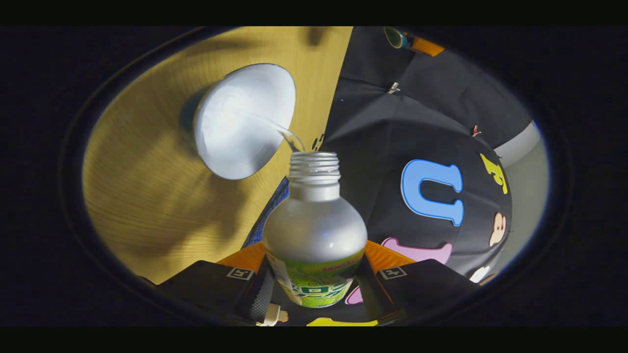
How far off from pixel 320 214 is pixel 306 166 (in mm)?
32

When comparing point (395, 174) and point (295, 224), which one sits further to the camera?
point (395, 174)

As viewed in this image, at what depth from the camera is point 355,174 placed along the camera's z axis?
49.5 cm

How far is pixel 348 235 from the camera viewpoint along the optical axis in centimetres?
8.2

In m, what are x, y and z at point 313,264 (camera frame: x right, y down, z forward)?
(0.000, 0.049, 0.074)

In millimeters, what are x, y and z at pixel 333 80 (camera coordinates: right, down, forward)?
(74, -467, 406)

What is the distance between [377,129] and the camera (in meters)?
0.496

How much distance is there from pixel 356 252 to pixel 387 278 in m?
0.031

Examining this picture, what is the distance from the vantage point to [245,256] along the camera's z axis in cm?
9.4

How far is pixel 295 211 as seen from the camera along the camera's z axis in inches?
3.37

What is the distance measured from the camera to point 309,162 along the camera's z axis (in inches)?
3.34

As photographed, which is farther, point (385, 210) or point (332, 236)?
point (385, 210)

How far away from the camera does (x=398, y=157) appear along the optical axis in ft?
1.565

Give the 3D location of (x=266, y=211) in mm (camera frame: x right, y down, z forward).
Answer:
(-88, 48, 259)

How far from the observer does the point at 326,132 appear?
1.876 ft

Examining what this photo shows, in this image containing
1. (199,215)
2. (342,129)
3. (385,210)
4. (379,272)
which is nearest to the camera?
(379,272)

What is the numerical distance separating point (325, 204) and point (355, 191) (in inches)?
15.63

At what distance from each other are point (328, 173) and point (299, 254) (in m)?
0.055

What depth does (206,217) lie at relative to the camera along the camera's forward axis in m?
0.119

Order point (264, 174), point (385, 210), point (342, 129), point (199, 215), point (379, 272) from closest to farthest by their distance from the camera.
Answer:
point (379, 272) < point (199, 215) < point (264, 174) < point (385, 210) < point (342, 129)

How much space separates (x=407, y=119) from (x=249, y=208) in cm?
62.1

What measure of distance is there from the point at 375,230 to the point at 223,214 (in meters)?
0.383
